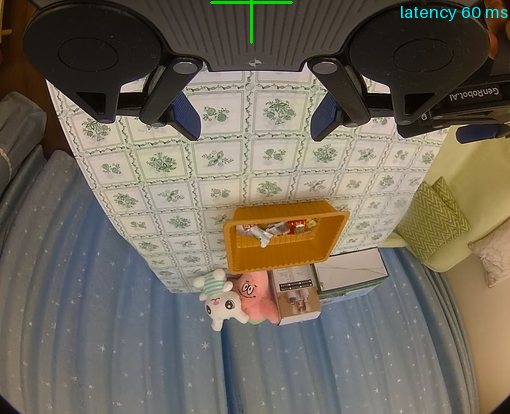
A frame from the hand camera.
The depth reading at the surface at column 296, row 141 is 40.9cm.
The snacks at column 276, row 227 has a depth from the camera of 51.8cm.
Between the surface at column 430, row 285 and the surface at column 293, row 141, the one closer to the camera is the surface at column 293, row 141.
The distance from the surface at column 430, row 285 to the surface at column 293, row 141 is 154.1cm.
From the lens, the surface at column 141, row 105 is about 8.0cm away.
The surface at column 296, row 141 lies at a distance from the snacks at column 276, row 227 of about 20.2cm.
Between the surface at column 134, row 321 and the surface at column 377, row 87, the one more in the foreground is the surface at column 377, row 87.
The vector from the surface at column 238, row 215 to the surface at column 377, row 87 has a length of 35.6cm.
